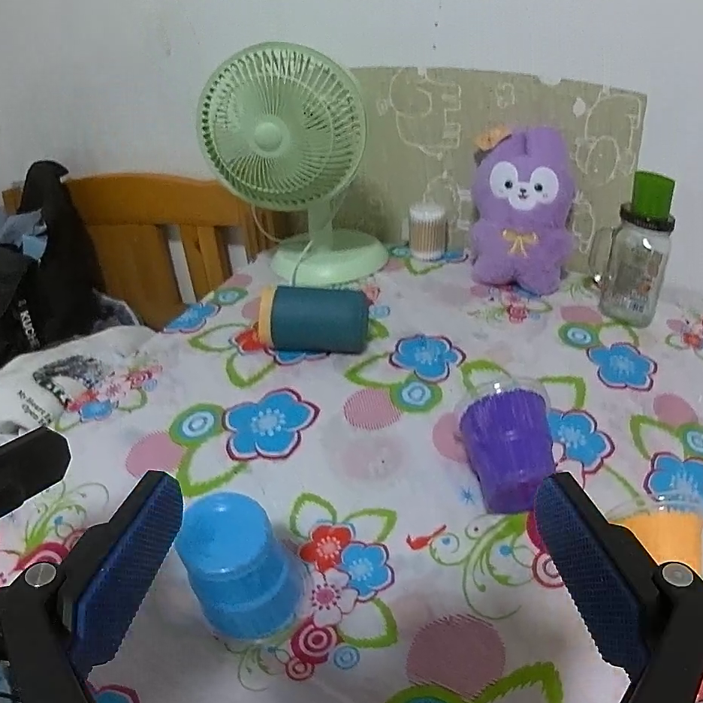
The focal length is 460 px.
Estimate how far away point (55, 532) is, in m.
0.296
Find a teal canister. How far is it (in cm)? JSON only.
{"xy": [296, 318], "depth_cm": 47.0}
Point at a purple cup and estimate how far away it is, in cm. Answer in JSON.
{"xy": [505, 419], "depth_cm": 30.8}
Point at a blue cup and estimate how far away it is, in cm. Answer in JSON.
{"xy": [246, 582], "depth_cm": 21.0}
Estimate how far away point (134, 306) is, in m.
1.034
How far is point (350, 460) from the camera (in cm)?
36.6
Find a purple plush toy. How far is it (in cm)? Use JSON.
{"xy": [521, 239], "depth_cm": 55.3}
